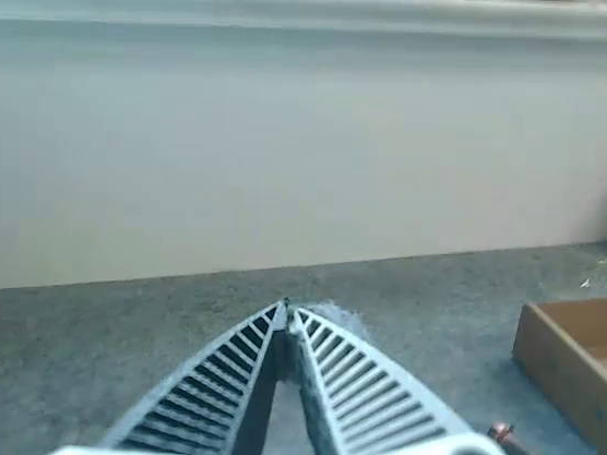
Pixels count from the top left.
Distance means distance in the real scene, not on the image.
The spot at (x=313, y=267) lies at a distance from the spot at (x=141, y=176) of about 19.4 cm.
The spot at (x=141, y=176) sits 46.1 cm from the camera.
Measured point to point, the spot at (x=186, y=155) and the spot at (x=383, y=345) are 24.7 cm apart.
